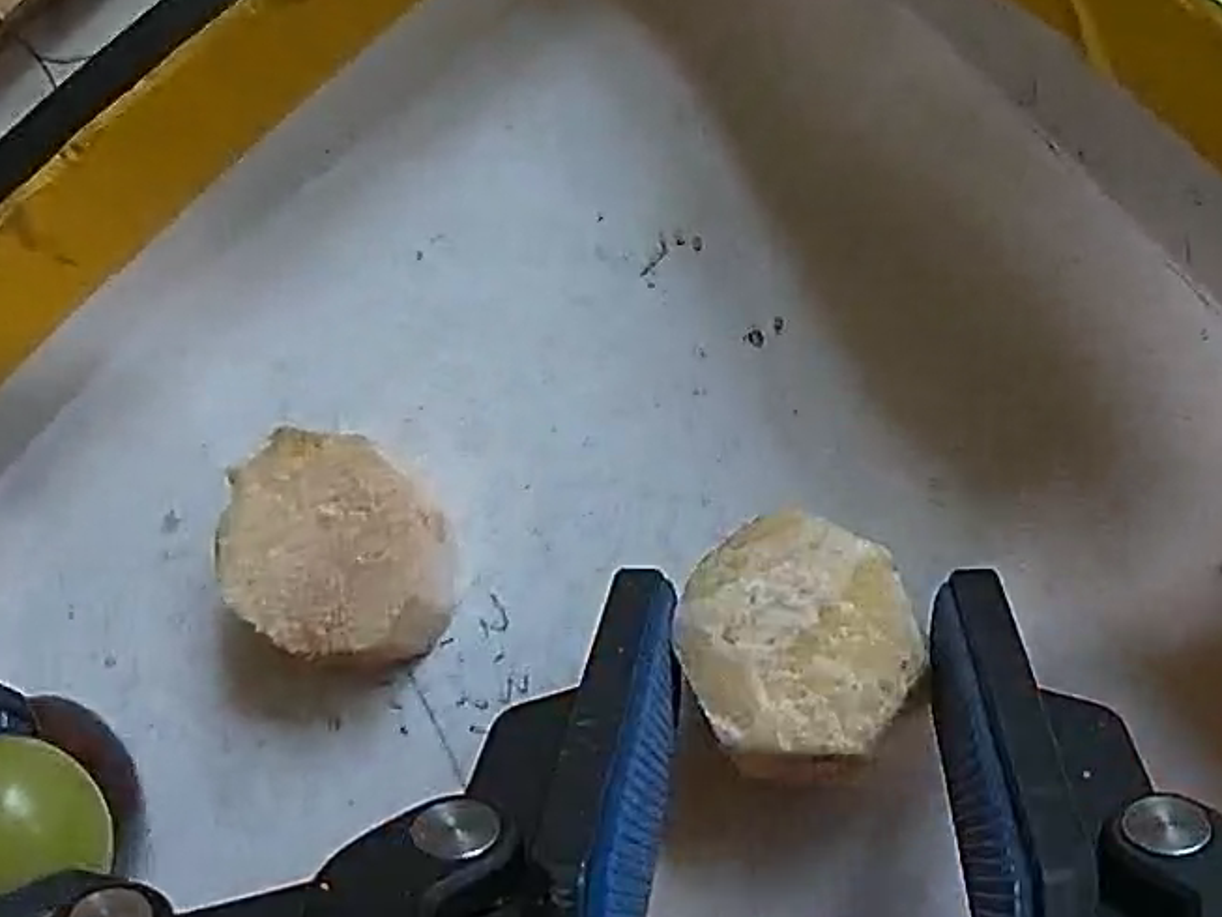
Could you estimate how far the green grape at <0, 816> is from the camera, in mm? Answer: About 93 mm.
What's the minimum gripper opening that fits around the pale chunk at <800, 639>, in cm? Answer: Maybe 2.4 cm.
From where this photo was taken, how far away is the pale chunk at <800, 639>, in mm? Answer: It's about 111 mm away.
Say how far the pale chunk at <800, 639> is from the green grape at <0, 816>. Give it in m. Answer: About 0.089 m.
